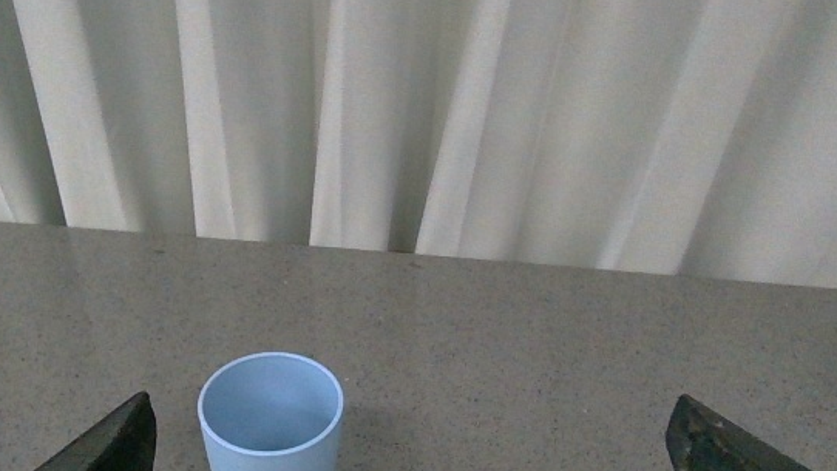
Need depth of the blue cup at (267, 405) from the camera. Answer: Roughly 0.383m.
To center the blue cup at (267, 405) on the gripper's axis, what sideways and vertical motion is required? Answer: Go 0.058m to the left and 0.186m down.
